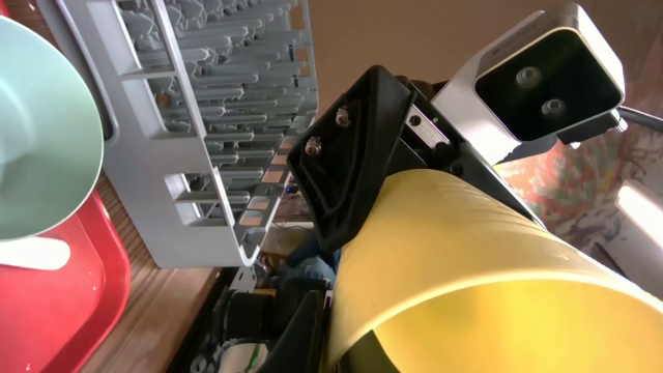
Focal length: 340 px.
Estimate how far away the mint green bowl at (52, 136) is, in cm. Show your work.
True size ≈ 10.9 cm
Edge pixels: (51, 46), (51, 227)
Size in pixels = 227 - 46 = 181 px
Depth = focal length * true size / size in pixels = 340 * 10.9 / 181 = 20.5 cm
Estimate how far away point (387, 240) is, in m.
0.084
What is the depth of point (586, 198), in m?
2.583
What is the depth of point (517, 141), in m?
0.170
